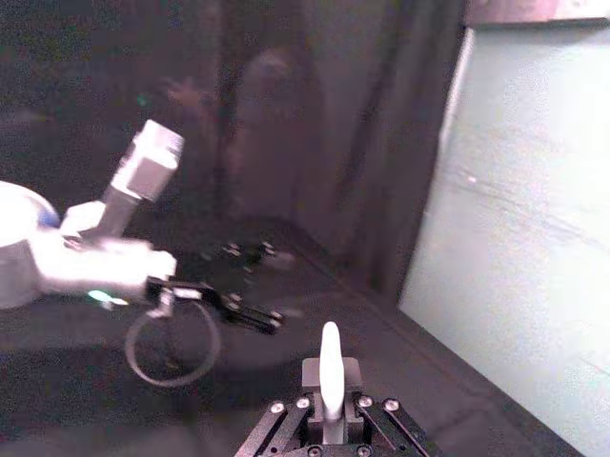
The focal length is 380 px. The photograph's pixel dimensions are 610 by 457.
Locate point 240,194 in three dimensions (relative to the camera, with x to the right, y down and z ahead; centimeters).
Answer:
(-14.5, -7.8, 85.1)

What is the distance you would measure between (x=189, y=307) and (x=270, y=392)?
0.18m

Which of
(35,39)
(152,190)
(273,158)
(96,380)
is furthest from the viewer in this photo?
(273,158)

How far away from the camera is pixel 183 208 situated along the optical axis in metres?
0.81

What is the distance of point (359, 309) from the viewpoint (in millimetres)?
581

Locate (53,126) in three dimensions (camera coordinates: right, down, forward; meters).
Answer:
(-0.441, -0.182, 0.654)

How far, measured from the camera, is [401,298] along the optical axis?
3.260ft

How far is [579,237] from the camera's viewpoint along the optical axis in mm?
643

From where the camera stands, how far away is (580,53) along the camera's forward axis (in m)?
0.62

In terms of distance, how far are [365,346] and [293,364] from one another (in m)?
0.11

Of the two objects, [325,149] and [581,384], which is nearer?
[581,384]

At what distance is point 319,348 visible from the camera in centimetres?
48.4

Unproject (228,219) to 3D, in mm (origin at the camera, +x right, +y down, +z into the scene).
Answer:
(-173, -22, 851)

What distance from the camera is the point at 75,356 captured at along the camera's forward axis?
0.40 meters

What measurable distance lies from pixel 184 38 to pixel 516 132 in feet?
2.12

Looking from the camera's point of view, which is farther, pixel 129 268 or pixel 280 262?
pixel 280 262

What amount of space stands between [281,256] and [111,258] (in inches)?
6.98

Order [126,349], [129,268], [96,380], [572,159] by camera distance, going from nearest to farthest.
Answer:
1. [129,268]
2. [96,380]
3. [126,349]
4. [572,159]

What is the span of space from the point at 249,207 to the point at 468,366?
1.857 feet

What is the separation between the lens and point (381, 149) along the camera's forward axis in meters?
0.86

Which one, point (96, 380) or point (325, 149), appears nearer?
point (96, 380)

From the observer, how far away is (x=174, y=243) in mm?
710

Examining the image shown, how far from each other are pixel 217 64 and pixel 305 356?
0.55m
